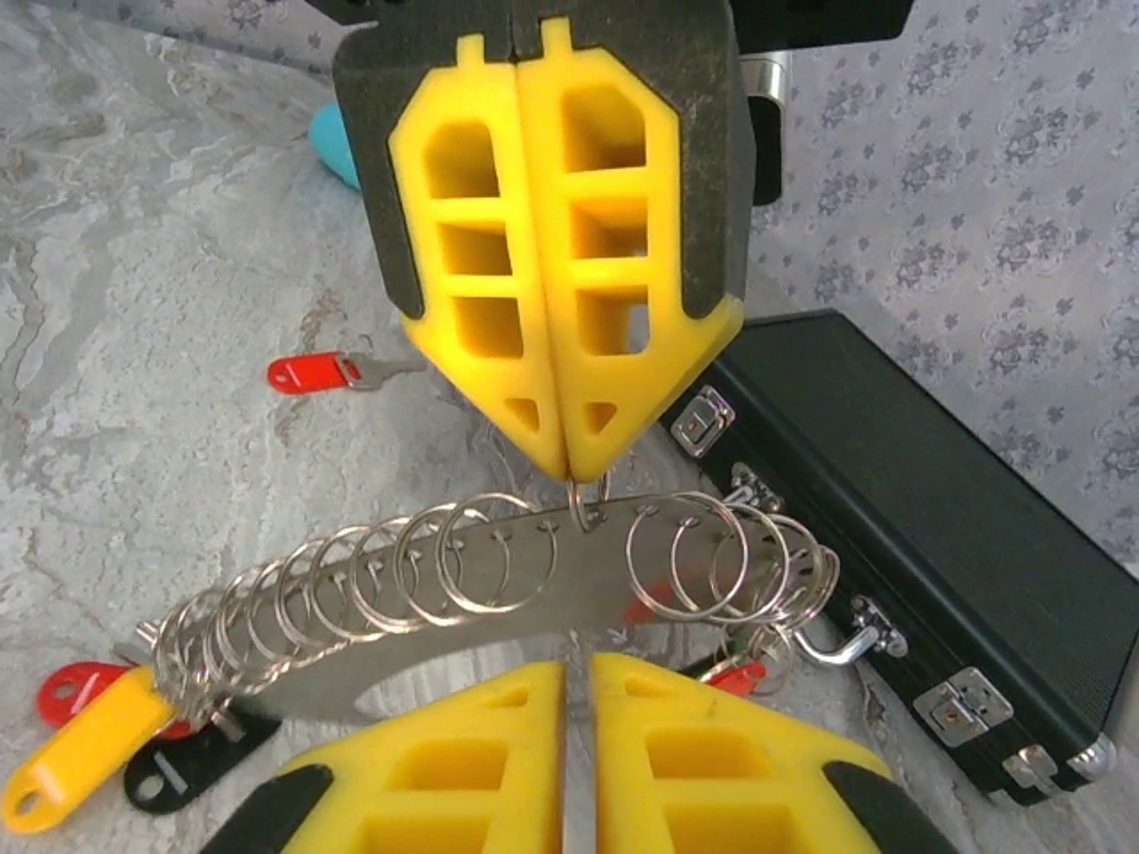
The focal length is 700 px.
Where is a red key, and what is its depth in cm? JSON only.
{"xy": [319, 370], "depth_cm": 34.6}
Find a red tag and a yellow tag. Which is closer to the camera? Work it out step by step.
Red tag: at (72, 685), depth: about 20.6 cm
Yellow tag: at (82, 767), depth: about 18.4 cm
Compare the depths: 18.4 < 20.6
Closer to the camera: yellow tag
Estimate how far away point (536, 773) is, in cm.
6.3
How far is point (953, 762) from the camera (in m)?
0.349
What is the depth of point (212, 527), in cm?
26.6
